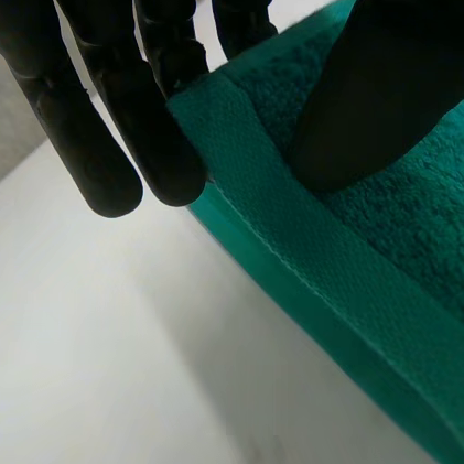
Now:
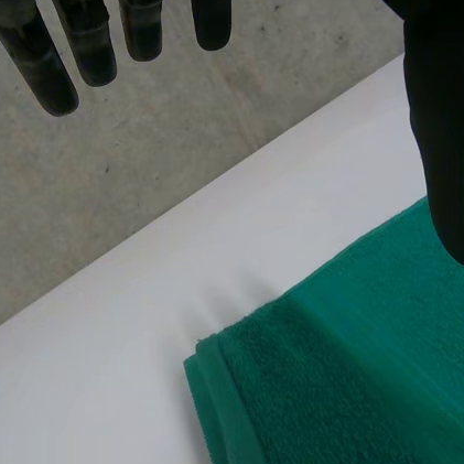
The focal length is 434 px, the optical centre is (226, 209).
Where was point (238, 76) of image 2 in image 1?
out of view
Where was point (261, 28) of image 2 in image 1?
out of view
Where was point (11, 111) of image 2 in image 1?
out of view
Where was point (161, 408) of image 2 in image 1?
[156, 231]
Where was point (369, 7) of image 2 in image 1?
out of view
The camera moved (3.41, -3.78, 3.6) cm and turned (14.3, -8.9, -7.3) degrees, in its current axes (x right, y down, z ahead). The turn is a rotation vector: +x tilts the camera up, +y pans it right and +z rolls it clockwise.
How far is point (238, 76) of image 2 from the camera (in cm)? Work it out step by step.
Match in image 1: out of view, so can't triangulate
Depth by eye ≈ 65.1 cm
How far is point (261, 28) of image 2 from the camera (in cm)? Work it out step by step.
Match in image 1: out of view, so can't triangulate
Depth by eye ≈ 64.7 cm
